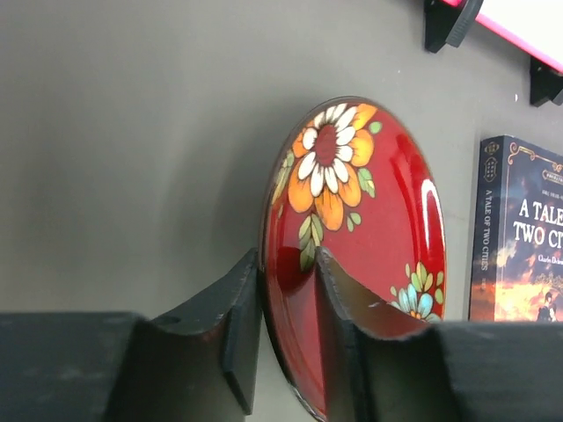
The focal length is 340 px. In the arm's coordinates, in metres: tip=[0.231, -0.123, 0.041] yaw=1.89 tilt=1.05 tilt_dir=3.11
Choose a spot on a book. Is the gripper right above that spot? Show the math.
Book: at (516, 264)
Where the gripper would land: (288, 255)
Offset right in the image ≈ 0.202 m
Offset up in the image ≈ -0.012 m
Image right, in the arm's axes = (cos(yaw), sin(yaw)) = (cos(1.89), sin(1.89)) = (-0.314, 0.949)
Image up, in the arm's axes = (-sin(yaw), cos(yaw)) = (-0.949, -0.314)
Move = offset right · image right + offset up · image up = 0.202 · (-0.314, 0.949) + (-0.012) · (-0.949, -0.314) = (-0.052, 0.195) m
Goal = tip + move = (0.231, -0.123) + (-0.052, 0.195) = (0.179, 0.072) m
Length of the move = √((-0.052)² + 0.195²) = 0.202 m
Lined up (within 0.02 m)? 0.202 ≥ 0.02, so no
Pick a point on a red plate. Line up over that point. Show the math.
Red plate: at (353, 191)
Where the gripper would land: (288, 255)
Offset right in the image ≈ 0.045 m
Offset up in the image ≈ 0.033 m
Image right, in the arm's axes = (cos(yaw), sin(yaw)) = (cos(1.89), sin(1.89)) = (-0.314, 0.949)
Image up, in the arm's axes = (-sin(yaw), cos(yaw)) = (-0.949, -0.314)
Move = offset right · image right + offset up · image up = 0.045 · (-0.314, 0.949) + 0.033 · (-0.949, -0.314) = (-0.045, 0.032) m
Goal = tip + move = (0.231, -0.123) + (-0.045, 0.032) = (0.186, -0.091) m
Length of the move = √((-0.045)² + 0.032²) = 0.055 m
Lined up before the move (within 0.02 m)? 0.055 ≥ 0.02, so no
